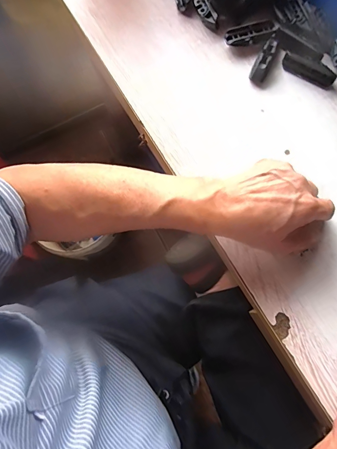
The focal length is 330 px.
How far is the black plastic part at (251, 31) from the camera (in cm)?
45.0
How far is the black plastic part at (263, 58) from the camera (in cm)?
44.0
